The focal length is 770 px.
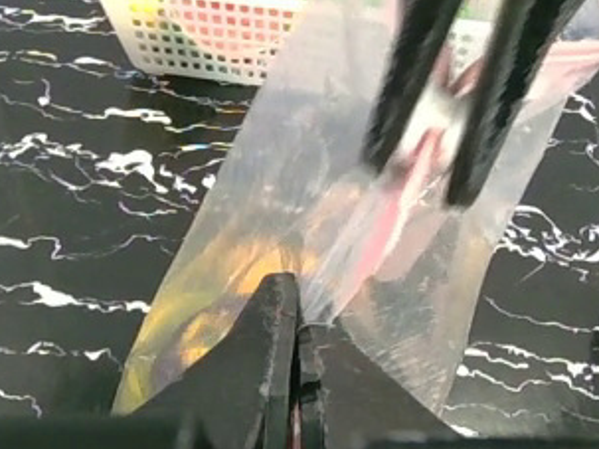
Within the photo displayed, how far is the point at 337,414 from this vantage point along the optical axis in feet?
0.286

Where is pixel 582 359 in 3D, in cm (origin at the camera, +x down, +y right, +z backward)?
(8.2, 17.2, -46.9)

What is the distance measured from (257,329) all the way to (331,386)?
0.025 m

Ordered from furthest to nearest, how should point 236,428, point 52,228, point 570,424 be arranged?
1. point 52,228
2. point 570,424
3. point 236,428

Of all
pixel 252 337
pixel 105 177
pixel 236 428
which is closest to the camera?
pixel 236 428

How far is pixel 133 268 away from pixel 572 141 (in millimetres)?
352

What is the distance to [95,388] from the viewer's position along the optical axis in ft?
1.442

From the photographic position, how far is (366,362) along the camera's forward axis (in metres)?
0.106

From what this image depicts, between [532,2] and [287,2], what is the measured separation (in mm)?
431

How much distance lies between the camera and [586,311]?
0.493 meters

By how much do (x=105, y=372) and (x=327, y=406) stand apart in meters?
0.380

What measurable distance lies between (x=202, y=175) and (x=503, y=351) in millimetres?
242

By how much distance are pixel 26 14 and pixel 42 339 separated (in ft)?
1.155

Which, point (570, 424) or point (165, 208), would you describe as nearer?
point (570, 424)

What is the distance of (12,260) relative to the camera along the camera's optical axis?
0.498 m

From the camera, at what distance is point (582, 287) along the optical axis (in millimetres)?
506

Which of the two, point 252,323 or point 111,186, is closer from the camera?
point 252,323

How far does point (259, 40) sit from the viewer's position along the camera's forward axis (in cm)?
57.1

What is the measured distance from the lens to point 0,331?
0.462 metres

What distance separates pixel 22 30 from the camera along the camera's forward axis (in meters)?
0.668

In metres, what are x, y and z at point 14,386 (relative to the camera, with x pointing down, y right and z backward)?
(0.091, -0.161, -0.438)

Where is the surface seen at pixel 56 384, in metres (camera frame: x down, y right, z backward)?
(0.091, -0.138, -0.440)
